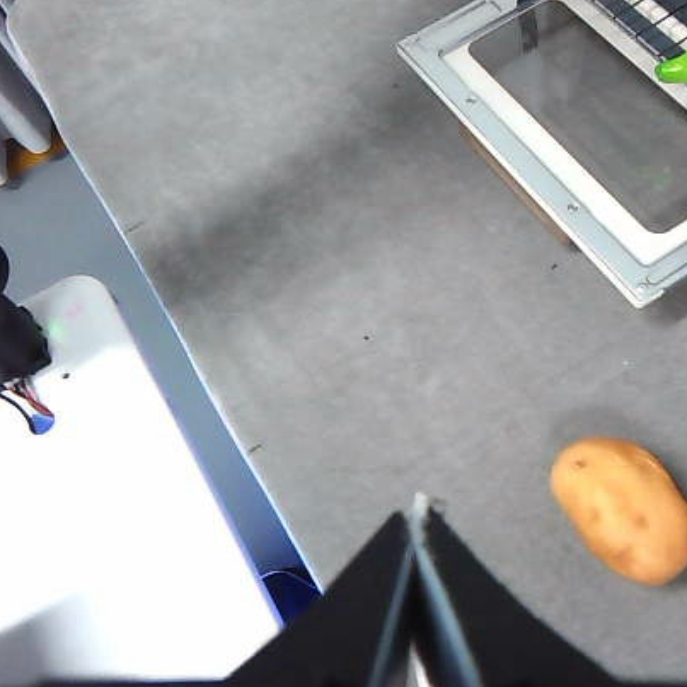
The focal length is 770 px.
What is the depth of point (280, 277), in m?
0.572
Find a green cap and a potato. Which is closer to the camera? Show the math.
Green cap: at (682, 69), depth ~ 48.6 cm
Potato: at (617, 493), depth ~ 42.5 cm
Compare the depths: 42.5 < 48.6
Closer to the camera: potato
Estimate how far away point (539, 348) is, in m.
0.525
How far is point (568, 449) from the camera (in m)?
0.460
